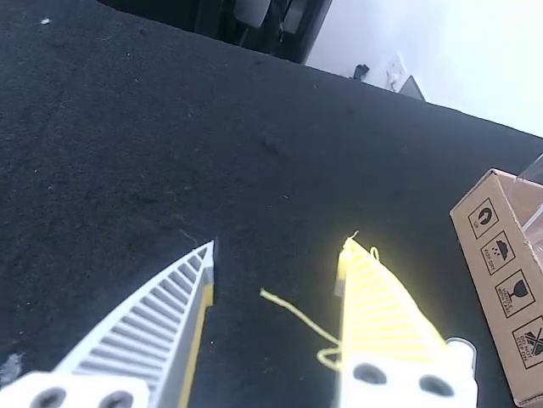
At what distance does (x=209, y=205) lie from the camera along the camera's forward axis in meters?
0.253

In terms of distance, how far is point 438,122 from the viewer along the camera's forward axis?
0.432m

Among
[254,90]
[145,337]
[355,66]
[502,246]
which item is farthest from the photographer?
[355,66]

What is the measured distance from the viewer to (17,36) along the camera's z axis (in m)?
0.302

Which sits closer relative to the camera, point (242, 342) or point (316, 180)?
point (242, 342)

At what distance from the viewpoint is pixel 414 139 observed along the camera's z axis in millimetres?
391

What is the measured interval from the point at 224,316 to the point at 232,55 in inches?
10.80

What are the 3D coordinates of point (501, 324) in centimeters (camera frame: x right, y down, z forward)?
(15.1, 7.9, 24.2)

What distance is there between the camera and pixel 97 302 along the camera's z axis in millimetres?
191

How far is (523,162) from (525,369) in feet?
0.950

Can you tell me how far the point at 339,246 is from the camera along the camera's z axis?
0.865 ft

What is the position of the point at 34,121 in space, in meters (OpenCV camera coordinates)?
(-0.148, -0.050, 0.254)

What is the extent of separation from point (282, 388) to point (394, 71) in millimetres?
1452

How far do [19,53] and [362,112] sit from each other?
30.5cm

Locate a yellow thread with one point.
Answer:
(299,314)

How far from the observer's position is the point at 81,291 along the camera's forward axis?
0.192 metres

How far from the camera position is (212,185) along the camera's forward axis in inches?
10.44

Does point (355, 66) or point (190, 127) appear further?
point (355, 66)
